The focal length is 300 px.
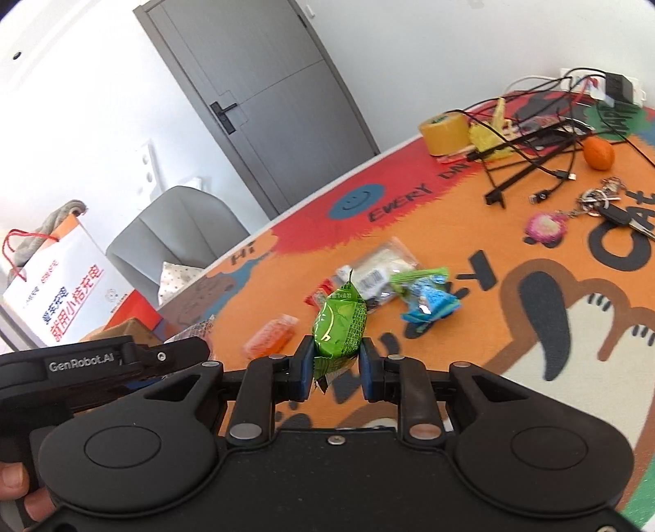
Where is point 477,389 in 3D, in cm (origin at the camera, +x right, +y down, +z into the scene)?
(3.8, 3.3, 7.3)

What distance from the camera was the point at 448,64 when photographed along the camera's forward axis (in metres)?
0.780

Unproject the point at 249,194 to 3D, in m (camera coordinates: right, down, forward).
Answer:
(-0.555, -0.485, 1.862)

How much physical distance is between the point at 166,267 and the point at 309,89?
141.8cm

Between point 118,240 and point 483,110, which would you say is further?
point 118,240

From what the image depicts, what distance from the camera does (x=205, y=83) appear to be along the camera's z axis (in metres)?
1.456

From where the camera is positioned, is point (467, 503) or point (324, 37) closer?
point (467, 503)

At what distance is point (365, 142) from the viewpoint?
192.1 centimetres

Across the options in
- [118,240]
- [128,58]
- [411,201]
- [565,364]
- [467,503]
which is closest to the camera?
[467,503]

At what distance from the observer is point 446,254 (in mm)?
279

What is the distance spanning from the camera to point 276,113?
5.502 feet

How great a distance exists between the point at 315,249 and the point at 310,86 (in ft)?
5.485

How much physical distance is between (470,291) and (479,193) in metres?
0.149

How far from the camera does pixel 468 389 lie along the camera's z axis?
7.4 cm

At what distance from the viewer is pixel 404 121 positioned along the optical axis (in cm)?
135.4

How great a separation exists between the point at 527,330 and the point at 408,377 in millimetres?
148

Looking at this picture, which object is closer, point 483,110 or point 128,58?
point 483,110

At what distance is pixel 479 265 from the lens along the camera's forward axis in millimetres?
247

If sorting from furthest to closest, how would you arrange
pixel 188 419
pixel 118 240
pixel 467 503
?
pixel 118 240 → pixel 188 419 → pixel 467 503

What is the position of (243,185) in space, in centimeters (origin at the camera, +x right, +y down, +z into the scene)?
(-58.7, -53.5, 182.9)

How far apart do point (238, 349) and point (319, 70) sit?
185.6cm

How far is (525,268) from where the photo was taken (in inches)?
8.59

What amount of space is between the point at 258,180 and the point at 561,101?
1.732m
